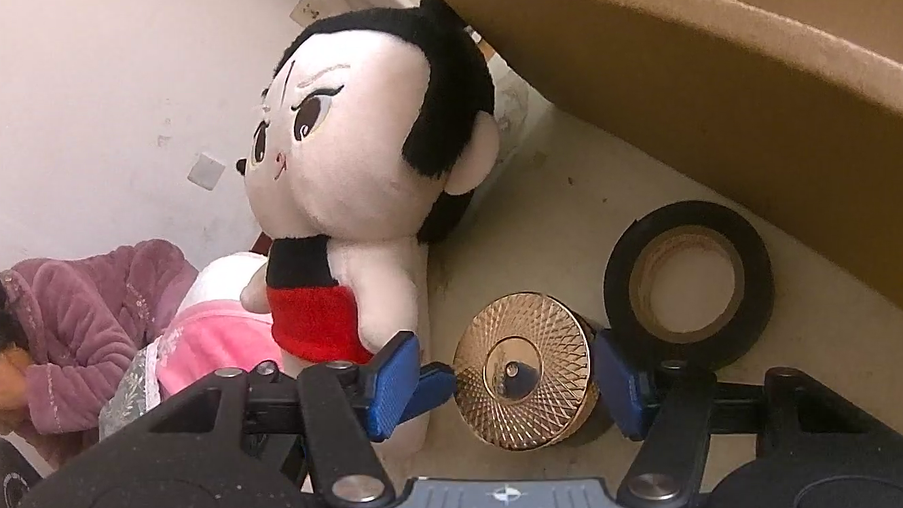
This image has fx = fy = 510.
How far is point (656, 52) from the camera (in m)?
0.122
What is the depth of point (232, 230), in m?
1.335
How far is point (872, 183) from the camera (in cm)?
9.5
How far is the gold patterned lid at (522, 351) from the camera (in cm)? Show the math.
Real size ≈ 4.6 cm
Opposite edges: (518, 293), (531, 449)
Apparent size = √((531 - 518)² + (449 - 293)²) = 157 px
Distance from the camera = focal length × real size / apparent size = 510 × 4.6 / 157 = 14.9 cm
